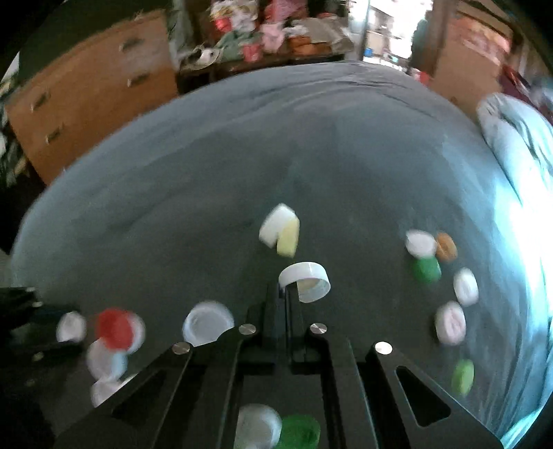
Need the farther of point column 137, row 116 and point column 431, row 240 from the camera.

Point column 137, row 116.

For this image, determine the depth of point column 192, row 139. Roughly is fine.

Approximately 244 millimetres.

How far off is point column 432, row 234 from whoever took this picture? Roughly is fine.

Approximately 180 millimetres.

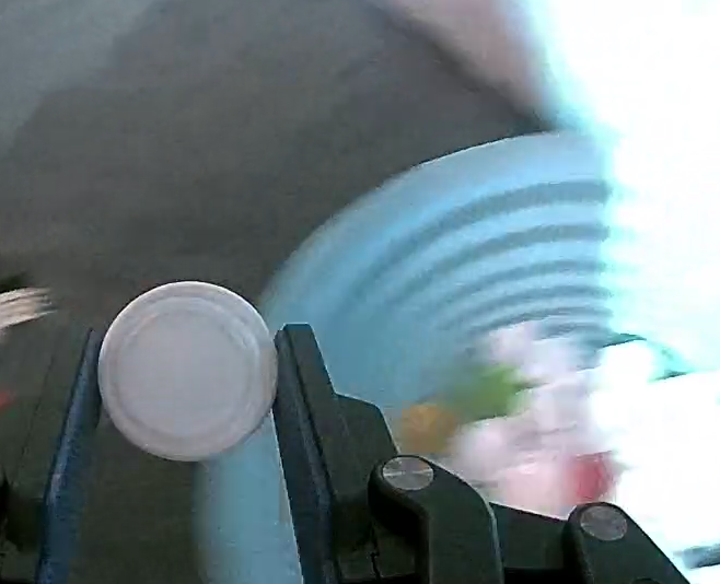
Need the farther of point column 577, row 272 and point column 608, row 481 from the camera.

Point column 577, row 272.

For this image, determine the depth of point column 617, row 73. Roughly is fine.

Approximately 452 millimetres.

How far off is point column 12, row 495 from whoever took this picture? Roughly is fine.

Approximately 73 millimetres.

